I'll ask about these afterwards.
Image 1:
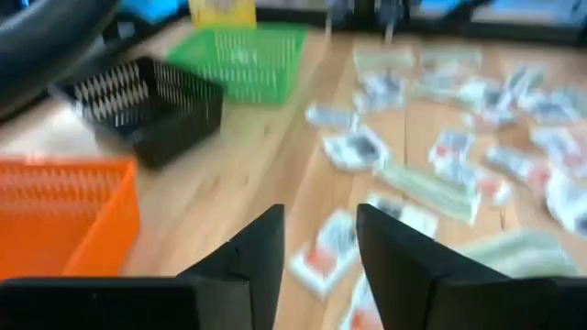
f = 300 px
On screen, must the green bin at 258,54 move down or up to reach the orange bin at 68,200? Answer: down
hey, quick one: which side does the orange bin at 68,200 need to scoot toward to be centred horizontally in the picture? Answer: right
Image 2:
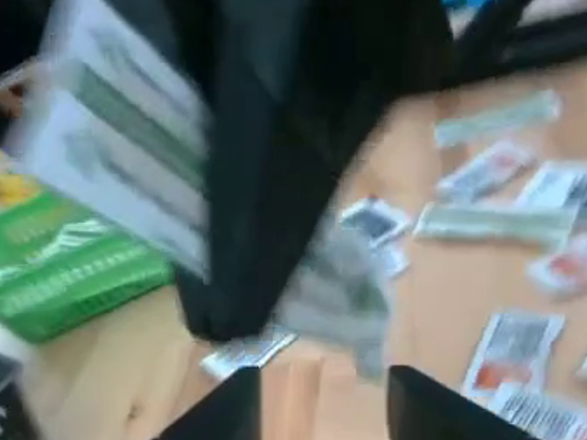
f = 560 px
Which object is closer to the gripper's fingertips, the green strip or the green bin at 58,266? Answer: green strip
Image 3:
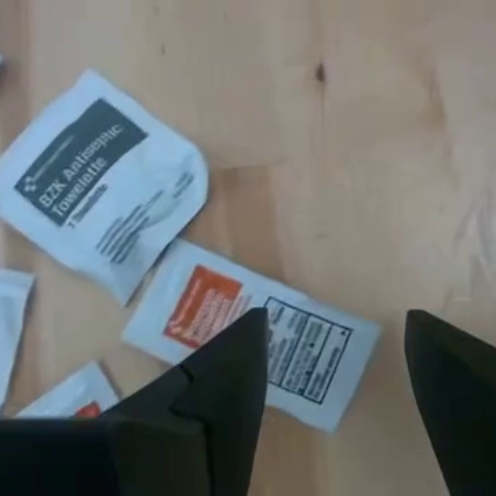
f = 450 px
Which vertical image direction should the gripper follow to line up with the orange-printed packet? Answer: down
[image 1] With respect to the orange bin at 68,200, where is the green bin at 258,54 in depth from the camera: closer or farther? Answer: farther
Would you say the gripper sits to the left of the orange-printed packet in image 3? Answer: Nope
